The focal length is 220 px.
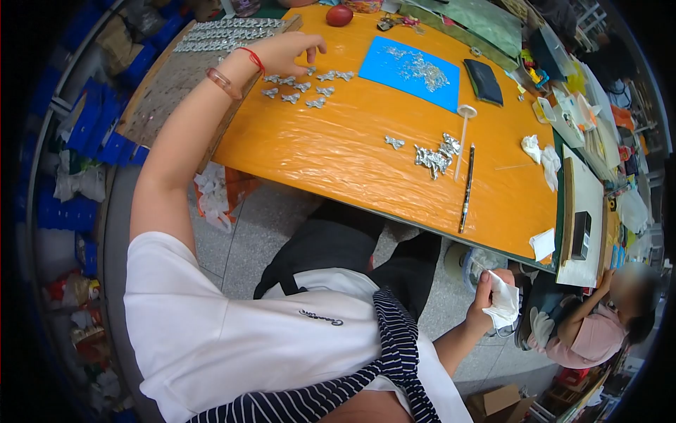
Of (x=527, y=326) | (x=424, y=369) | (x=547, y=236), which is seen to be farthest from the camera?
(x=527, y=326)

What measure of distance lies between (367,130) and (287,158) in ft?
0.46

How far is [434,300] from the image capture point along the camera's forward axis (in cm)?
105.4

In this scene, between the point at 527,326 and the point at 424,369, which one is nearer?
the point at 424,369

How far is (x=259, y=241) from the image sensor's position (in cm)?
105.0

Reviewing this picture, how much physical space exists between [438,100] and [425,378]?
43.8 cm

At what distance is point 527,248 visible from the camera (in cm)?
34.3

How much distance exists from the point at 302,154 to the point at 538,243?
512 millimetres

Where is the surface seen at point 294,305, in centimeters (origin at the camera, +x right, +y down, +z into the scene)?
(-5.4, 9.7, 19.7)

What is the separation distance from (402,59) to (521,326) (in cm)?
129.2

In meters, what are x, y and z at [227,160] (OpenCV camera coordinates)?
(-0.204, -0.081, 0.319)

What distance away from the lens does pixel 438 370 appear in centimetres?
19.7

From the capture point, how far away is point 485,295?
0.730 ft

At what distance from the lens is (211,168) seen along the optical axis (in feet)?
2.05

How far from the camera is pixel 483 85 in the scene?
0.34 m

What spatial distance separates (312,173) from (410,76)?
26.8 cm

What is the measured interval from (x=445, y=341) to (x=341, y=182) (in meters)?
0.31

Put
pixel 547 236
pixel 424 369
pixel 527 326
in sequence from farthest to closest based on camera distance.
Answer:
pixel 527 326 → pixel 547 236 → pixel 424 369

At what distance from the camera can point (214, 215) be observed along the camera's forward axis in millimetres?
673

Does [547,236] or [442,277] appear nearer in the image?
[547,236]

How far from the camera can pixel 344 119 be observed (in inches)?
13.26

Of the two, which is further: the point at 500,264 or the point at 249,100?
the point at 500,264

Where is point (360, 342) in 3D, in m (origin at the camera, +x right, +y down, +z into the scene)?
(0.012, 0.137, 0.191)
